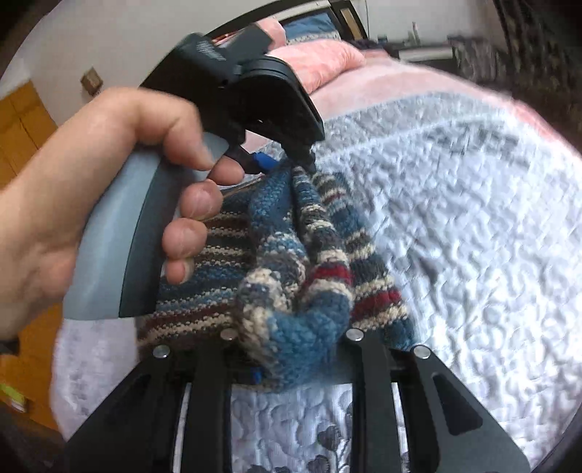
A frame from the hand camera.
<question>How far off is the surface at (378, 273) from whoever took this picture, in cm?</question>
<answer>About 15.4 cm</answer>
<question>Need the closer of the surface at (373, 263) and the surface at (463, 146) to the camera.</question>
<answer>The surface at (373, 263)</answer>
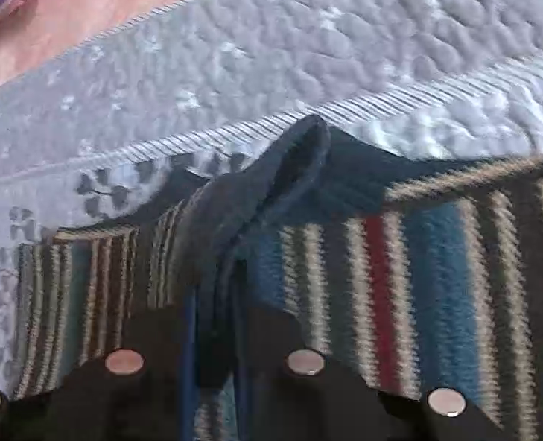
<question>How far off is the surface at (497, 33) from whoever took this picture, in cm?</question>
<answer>About 25.6 cm</answer>
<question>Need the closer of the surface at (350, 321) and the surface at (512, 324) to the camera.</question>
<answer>The surface at (512, 324)</answer>
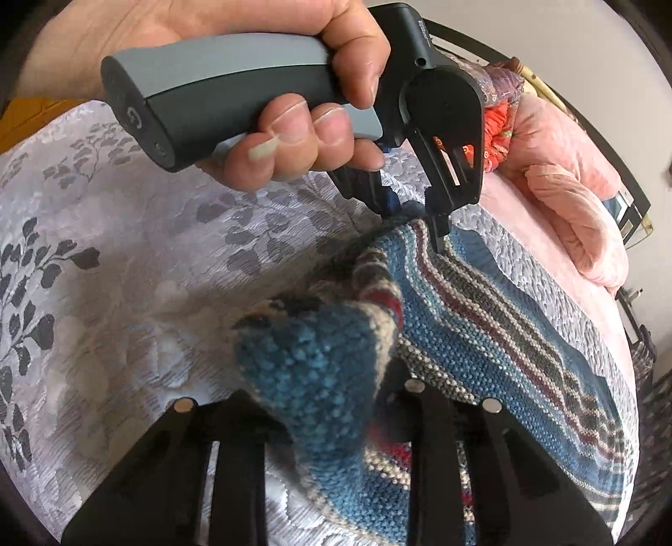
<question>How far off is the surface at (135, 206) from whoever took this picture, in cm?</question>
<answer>About 17.1 cm</answer>
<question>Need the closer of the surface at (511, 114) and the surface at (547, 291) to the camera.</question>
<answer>The surface at (547, 291)</answer>
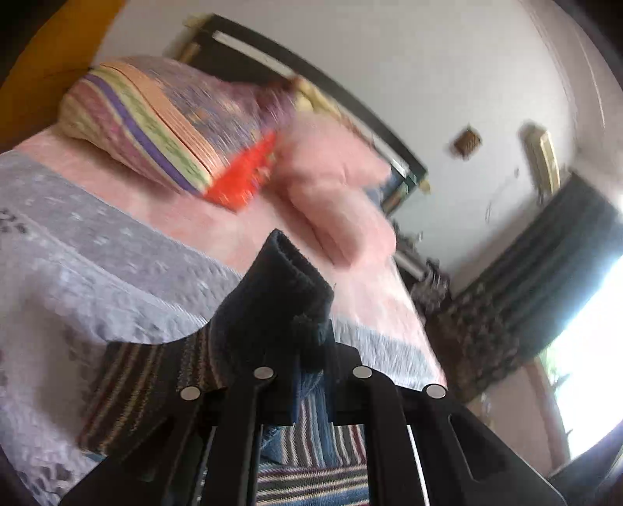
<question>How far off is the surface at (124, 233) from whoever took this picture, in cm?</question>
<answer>About 33.5 cm</answer>
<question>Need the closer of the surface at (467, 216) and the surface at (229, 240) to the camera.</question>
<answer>The surface at (229, 240)</answer>
